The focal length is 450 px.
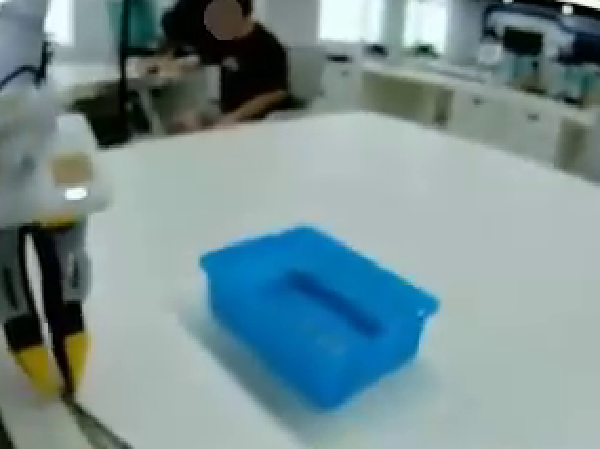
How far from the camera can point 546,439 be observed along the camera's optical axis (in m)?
0.273

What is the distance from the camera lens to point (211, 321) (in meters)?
0.384

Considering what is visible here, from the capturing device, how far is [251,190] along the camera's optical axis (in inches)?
26.85

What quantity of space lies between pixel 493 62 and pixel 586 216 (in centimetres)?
518.4

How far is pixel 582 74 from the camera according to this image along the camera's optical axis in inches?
168.94

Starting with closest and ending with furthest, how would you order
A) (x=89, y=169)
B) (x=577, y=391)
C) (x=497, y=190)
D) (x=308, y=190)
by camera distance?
(x=89, y=169), (x=577, y=391), (x=308, y=190), (x=497, y=190)

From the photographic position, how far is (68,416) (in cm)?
26.0

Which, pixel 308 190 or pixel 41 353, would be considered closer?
pixel 41 353

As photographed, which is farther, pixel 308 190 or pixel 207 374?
pixel 308 190

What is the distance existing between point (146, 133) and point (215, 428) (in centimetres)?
233.7

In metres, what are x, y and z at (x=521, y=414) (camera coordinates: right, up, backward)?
(0.176, -0.147, -0.299)

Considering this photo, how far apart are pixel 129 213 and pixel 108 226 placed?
0.147ft

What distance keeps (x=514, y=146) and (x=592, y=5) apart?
3.721m

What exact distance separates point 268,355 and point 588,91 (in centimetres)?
548.4

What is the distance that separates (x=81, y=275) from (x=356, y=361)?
202mm

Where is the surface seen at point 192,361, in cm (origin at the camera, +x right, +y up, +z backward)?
(-8.5, -10.8, -33.4)

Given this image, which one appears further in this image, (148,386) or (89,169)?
(148,386)

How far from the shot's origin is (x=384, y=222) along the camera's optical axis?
60.9cm

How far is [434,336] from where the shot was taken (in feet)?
1.269

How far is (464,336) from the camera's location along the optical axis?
0.388 m

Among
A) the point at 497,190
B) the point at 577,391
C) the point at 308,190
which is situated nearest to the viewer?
the point at 577,391

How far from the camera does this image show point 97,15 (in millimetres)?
3581

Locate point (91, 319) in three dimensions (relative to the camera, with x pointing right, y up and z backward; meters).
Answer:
(-0.188, -0.084, -0.365)
